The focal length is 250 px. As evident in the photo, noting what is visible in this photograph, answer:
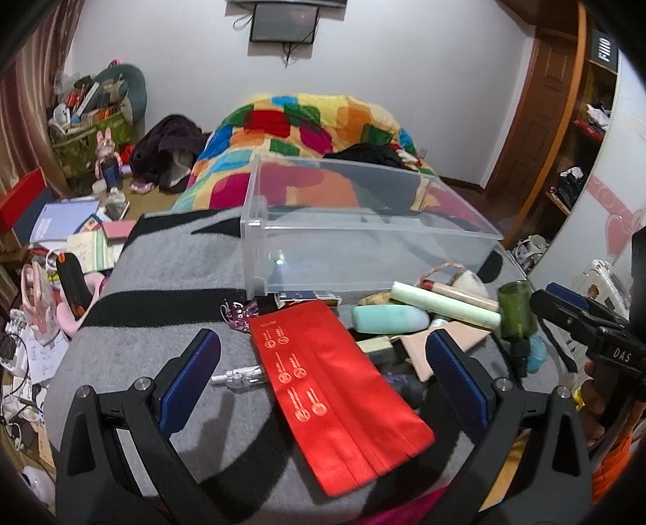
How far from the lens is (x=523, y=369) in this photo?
6.28 inches

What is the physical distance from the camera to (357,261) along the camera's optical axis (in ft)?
0.671

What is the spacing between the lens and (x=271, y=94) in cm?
140.2

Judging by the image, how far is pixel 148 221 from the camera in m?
0.263

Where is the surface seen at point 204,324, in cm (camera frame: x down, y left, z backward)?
(5.1, 9.4, -17.5)

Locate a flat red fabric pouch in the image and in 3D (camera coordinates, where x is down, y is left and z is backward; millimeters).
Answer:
(339, 398), at (66, -8, -105)

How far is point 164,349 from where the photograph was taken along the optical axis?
149 millimetres

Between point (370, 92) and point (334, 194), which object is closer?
point (334, 194)

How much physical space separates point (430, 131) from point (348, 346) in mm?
2179

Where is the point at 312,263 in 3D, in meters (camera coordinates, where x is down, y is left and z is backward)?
(0.002, 0.009, -0.197)

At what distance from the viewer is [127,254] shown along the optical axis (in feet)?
0.722

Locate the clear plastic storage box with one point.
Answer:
(363,226)

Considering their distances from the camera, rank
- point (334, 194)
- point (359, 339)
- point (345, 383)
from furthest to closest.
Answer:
point (334, 194) → point (359, 339) → point (345, 383)

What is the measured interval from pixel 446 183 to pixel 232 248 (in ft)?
7.996

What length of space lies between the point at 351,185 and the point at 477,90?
216.9cm

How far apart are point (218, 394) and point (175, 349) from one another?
0.050m

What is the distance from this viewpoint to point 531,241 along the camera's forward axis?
3.929 feet

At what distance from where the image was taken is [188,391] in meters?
0.071

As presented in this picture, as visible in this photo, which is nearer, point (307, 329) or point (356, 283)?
point (307, 329)
